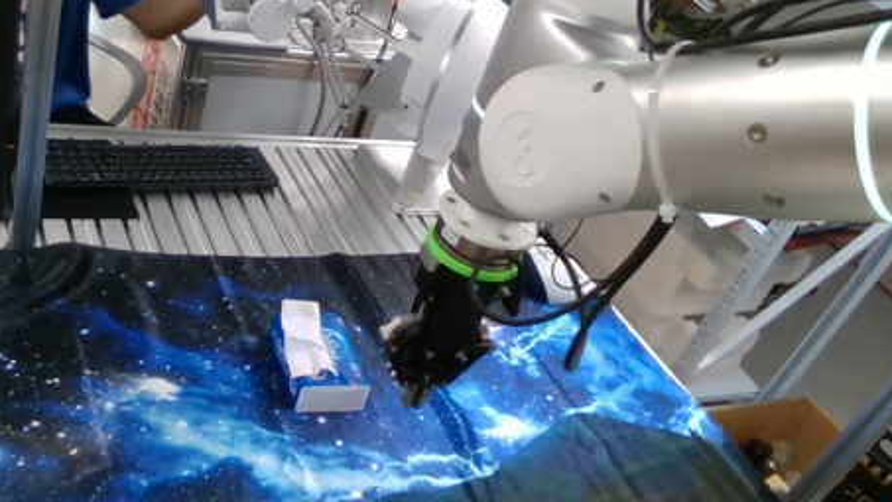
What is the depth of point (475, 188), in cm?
73.7
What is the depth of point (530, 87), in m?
0.542
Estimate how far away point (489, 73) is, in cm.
71.1
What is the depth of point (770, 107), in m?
0.432
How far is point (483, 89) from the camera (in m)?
0.719
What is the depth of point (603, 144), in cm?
50.7
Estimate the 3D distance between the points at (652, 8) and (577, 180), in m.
0.194
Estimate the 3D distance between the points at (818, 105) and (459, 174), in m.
0.356
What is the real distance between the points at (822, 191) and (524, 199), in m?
0.174
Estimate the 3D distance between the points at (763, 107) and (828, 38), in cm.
4.2
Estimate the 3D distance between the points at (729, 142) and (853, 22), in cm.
7.8
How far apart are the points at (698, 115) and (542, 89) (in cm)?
10.1
